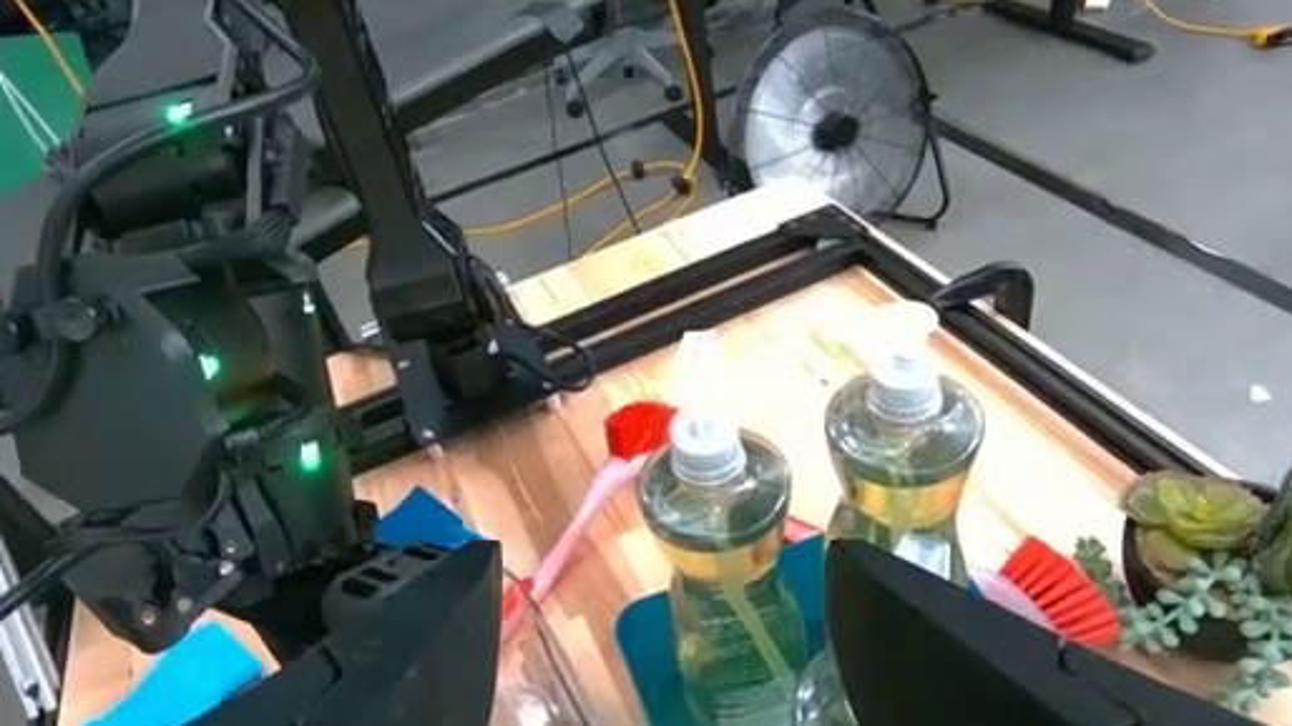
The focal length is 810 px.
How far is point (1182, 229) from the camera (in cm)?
200.3
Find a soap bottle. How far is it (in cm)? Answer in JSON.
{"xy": [903, 420], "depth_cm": 31.9}
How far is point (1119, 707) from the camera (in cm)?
6.1
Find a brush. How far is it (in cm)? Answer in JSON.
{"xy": [1049, 579], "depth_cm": 44.0}
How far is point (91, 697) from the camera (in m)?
0.564
